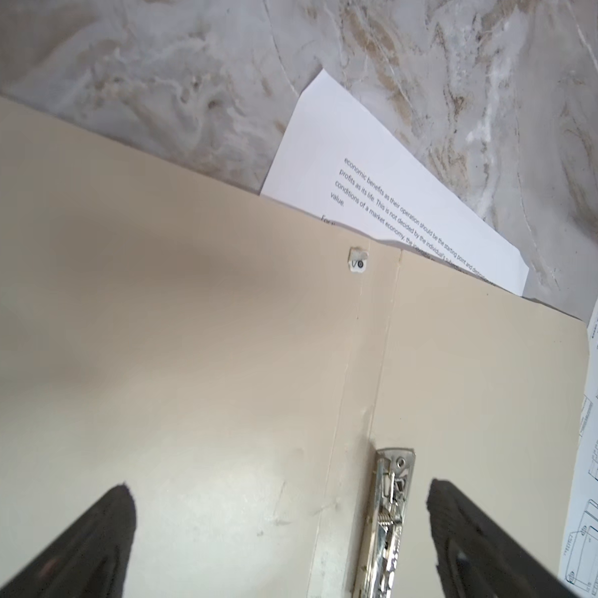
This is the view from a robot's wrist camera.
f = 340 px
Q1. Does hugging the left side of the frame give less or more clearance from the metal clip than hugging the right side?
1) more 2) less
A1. 1)

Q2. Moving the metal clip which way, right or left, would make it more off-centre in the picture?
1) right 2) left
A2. 1)

